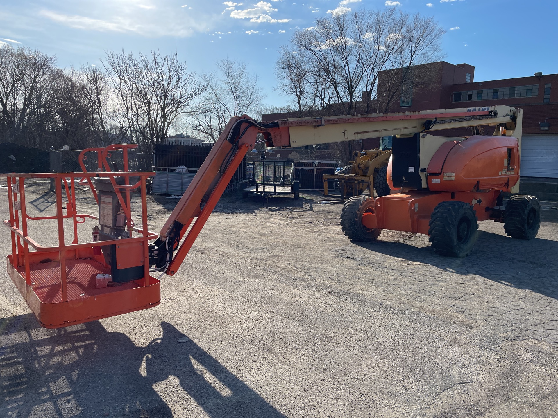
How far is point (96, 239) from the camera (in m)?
5.08
